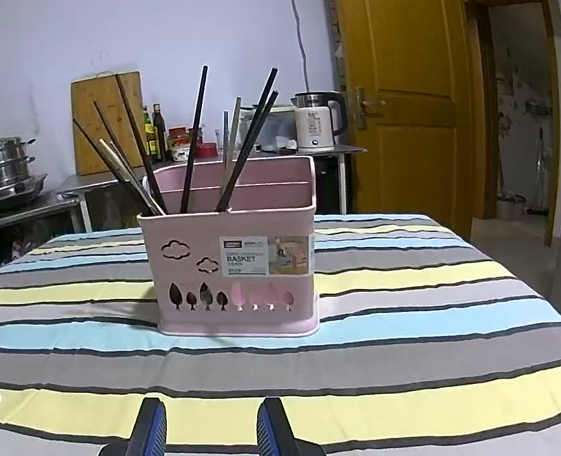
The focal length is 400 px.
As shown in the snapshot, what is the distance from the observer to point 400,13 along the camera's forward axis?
1669 millimetres

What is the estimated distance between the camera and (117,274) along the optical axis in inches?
18.54

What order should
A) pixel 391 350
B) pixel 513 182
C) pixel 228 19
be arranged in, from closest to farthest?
pixel 391 350
pixel 228 19
pixel 513 182

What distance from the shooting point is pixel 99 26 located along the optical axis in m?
1.53

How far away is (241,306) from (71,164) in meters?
1.60

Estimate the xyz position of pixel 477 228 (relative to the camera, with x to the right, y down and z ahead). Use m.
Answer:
(1.621, -0.070, 3.010)

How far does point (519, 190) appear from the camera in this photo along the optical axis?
346.2cm

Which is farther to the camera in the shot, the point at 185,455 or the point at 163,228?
the point at 163,228

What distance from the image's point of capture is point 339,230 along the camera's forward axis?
2.067 ft

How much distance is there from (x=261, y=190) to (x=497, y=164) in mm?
3566

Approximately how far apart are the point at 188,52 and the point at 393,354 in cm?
175.9

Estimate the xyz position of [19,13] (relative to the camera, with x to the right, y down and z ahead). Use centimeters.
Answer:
(-109.8, -107.5, 136.0)

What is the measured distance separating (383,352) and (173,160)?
1.53 metres

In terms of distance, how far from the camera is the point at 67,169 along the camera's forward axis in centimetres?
160.4

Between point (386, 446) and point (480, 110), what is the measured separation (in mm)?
3457

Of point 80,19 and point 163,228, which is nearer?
point 163,228

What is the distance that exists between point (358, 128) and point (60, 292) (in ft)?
4.97

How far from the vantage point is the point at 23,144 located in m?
1.29

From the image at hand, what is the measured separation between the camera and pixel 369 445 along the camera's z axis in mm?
208

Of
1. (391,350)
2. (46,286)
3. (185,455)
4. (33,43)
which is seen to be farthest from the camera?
(33,43)

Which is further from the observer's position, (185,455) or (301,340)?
(301,340)

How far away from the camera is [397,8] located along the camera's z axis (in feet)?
5.43

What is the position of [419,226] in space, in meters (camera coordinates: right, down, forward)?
(0.230, -0.010, 0.633)
